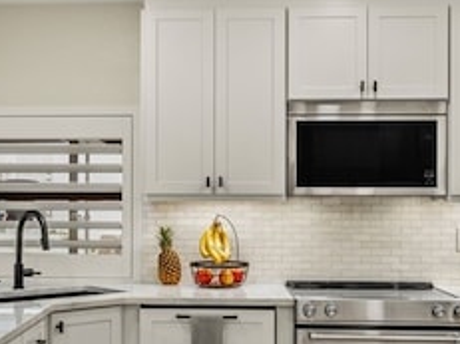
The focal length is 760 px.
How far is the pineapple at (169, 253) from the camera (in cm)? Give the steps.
Endpoints: (169, 227), (169, 285)
Real span ~ 30.6 cm
Apparent span = 285 - 227 = 58 px
Distance = focal length * real span / apparent span = 760 * 30.6 / 58 = 401.0 cm
